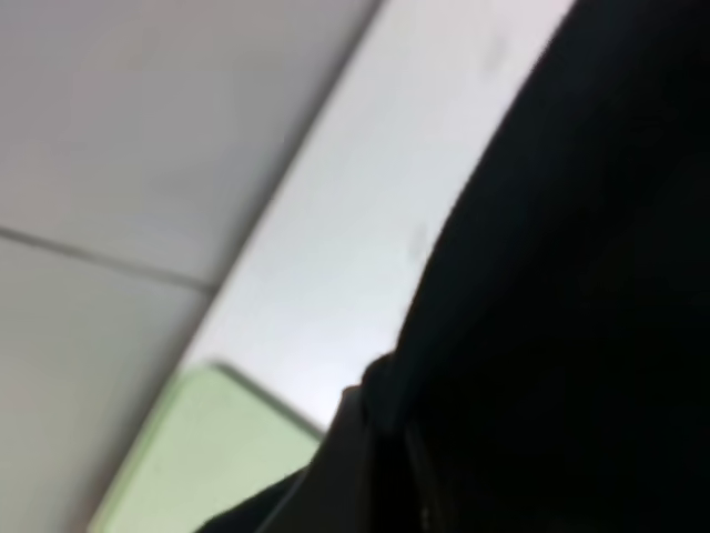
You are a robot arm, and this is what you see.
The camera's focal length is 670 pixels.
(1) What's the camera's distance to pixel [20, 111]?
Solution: roughly 14.8 inches
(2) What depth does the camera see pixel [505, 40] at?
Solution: roughly 20.3 inches
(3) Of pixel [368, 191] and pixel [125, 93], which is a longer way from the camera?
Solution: pixel [368, 191]
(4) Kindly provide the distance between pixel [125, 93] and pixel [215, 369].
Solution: roughly 9.6 inches
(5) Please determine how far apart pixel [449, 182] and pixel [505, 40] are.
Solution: roughly 4.6 inches
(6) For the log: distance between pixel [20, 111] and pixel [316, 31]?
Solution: roughly 9.0 inches
